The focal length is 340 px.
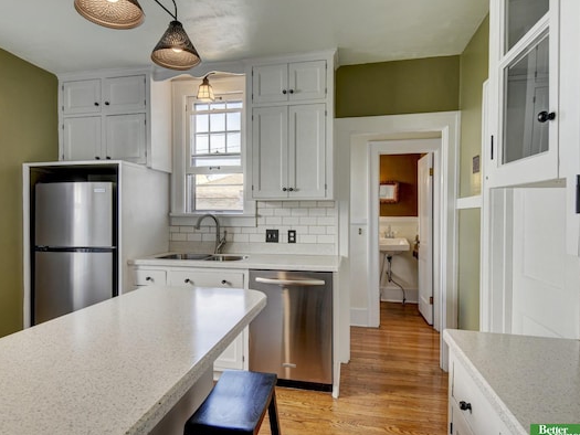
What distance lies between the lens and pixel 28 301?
285 centimetres

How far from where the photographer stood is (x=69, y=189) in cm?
274

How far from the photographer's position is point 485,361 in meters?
1.06

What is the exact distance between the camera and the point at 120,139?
305 centimetres

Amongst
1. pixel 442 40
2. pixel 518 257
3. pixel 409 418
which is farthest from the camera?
pixel 442 40

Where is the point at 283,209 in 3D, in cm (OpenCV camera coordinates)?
(-6, -8, 318)

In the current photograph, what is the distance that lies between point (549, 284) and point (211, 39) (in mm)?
2598

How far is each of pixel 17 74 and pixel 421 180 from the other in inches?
172

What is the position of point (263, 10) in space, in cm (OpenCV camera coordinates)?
(-17, -134, 221)

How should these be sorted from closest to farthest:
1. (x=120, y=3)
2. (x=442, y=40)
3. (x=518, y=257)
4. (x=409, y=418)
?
1. (x=120, y=3)
2. (x=518, y=257)
3. (x=409, y=418)
4. (x=442, y=40)

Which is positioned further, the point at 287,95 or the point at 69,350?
the point at 287,95

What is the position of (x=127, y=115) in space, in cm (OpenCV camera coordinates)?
(-147, -92, 303)

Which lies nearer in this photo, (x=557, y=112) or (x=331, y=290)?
(x=557, y=112)

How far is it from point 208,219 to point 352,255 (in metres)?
1.78

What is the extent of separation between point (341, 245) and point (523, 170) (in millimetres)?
2039

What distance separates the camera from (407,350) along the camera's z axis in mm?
3305

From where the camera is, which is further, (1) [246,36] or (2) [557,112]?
(1) [246,36]

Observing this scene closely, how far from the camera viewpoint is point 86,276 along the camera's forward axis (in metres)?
2.74

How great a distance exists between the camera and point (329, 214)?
10.1 ft

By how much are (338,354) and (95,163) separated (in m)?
2.47

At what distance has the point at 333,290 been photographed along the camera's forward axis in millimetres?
2485

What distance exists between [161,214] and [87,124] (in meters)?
1.07

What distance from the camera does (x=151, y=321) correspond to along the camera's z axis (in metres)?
1.17
